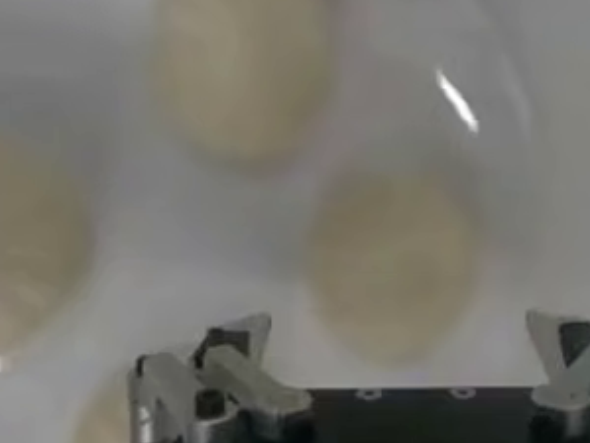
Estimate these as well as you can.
Width-wise, the baozi comes in at 8.1 centimeters.
Comparing the baozi with the plate, the nearer to the camera is the plate.
The 3D distance between the plate @ (32,4) and the baozi @ (392,262) comes to 18.2 centimeters.
